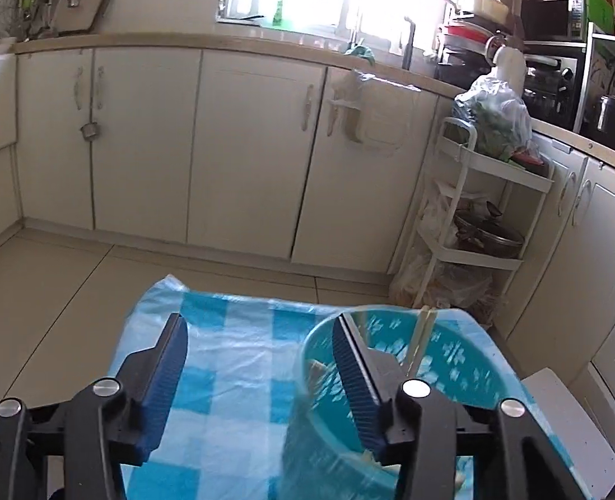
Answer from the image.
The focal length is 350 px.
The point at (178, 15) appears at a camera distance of 1182 mm.
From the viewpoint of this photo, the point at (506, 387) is 172 mm away.
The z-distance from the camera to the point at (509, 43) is 944 mm.
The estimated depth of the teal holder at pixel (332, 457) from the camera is 128 mm.
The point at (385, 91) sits 816 mm from the camera.
